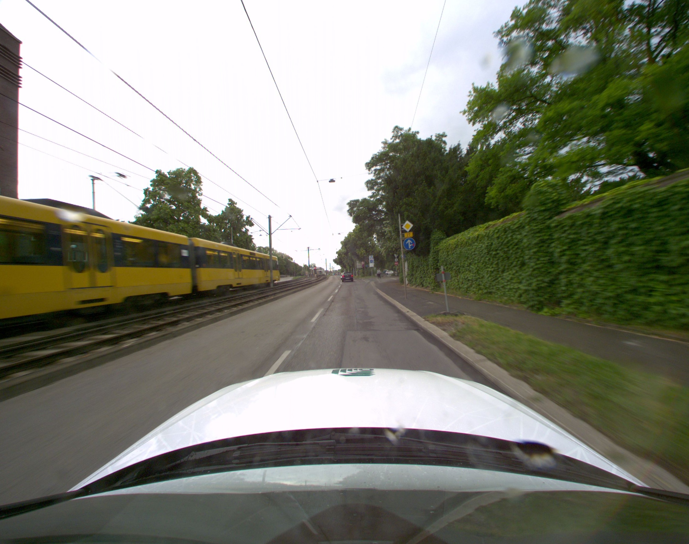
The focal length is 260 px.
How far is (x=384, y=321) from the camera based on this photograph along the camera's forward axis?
26.8 feet

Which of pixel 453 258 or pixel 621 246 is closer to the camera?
pixel 621 246

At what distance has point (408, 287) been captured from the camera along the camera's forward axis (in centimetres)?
2002

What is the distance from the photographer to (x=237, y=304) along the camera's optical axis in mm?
14270

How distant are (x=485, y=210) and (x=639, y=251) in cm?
1335

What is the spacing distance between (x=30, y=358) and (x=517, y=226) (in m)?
12.5

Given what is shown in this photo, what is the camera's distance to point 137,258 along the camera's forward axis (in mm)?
10092

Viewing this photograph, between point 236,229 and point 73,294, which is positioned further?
point 236,229

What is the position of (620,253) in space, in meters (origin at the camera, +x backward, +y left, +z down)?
(-5.12, -5.38, -0.34)

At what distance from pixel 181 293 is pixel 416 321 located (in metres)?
11.5

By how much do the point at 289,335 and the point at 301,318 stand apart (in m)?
2.28

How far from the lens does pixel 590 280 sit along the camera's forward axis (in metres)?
5.67

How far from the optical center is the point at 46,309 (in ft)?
23.2

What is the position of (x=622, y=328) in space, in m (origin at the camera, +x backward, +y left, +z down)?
(-4.97, -5.25, 1.10)

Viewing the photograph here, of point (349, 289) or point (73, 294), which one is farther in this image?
point (349, 289)

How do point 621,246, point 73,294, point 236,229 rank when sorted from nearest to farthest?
point 621,246
point 73,294
point 236,229

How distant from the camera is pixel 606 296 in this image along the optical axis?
5.35 meters

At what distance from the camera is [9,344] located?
230 inches

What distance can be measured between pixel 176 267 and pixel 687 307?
17209mm

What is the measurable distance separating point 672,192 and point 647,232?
73 cm

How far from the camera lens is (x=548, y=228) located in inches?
273

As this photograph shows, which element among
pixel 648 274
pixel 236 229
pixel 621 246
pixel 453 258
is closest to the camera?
pixel 648 274

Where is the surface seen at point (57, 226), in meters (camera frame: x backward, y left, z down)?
(-7.46, 8.44, -1.27)
